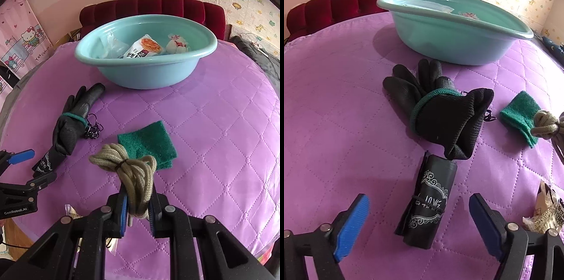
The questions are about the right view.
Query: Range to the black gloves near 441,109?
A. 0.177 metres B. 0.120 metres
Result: B. 0.120 metres
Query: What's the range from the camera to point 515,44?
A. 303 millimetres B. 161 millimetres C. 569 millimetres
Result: A. 303 millimetres
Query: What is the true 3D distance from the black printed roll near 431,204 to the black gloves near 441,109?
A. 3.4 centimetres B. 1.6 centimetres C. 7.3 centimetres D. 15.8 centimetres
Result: C. 7.3 centimetres
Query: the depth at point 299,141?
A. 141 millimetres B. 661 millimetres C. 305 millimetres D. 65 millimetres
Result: A. 141 millimetres
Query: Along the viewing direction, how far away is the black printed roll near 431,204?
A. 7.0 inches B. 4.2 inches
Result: B. 4.2 inches
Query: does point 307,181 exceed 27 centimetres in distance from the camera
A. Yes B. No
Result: B. No
